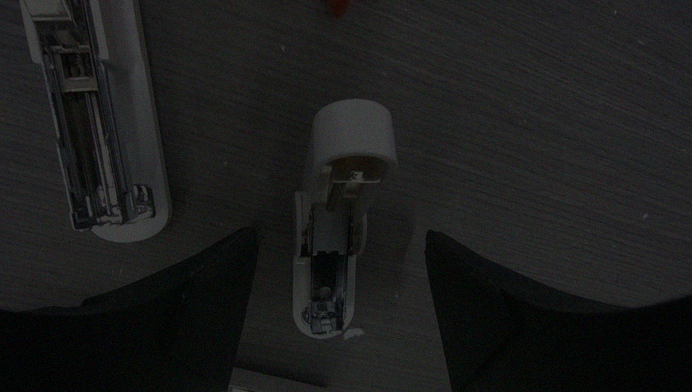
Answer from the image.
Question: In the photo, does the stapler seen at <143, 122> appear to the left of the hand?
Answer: Yep

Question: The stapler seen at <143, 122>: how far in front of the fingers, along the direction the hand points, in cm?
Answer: 2.2

